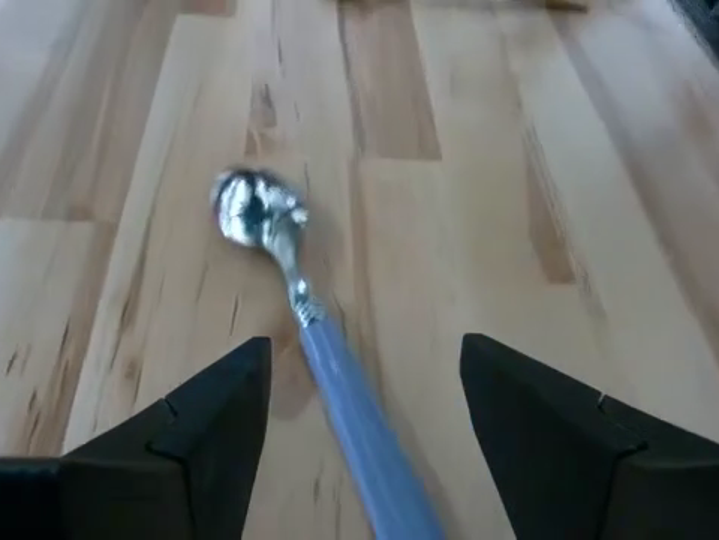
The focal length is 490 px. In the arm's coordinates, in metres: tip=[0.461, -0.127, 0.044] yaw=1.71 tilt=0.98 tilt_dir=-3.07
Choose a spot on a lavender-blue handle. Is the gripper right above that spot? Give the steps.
Lavender-blue handle: at (400, 510)
Where the gripper would land: (348, 424)
Error right in the image ≈ 0.014 m
Error up in the image ≈ -0.024 m
Image right, in the arm's axes = (cos(yaw), sin(yaw)) = (cos(1.71), sin(1.71)) = (-0.139, 0.990)
Image up, in the arm's axes = (-sin(yaw), cos(yaw)) = (-0.990, -0.139)
Move = error right × image right + error up × image up = 0.014 × (-0.139, 0.990) + (-0.024) × (-0.990, -0.139) = (0.022, 0.017) m
Target = tip + move = (0.461, -0.127) + (0.022, 0.017) = (0.483, -0.110) m
Length of the move = √(0.022² + 0.017²) = 0.028 m
Lined up (within 0.02 m)? 0.028 ≥ 0.02, so no
